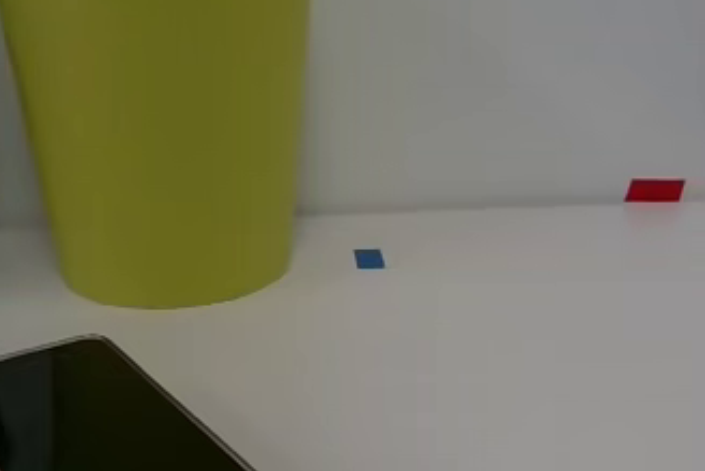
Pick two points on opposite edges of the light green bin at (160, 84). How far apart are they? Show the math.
Actual size ~ 16.7 cm
Opposite edges: (21, 102), (301, 97)
Size in pixels = sqrt((301 - 21)**2 + (102 - 97)**2) = 280 px
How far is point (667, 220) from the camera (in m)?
0.64
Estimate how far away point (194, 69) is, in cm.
45.6
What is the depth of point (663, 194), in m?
0.68
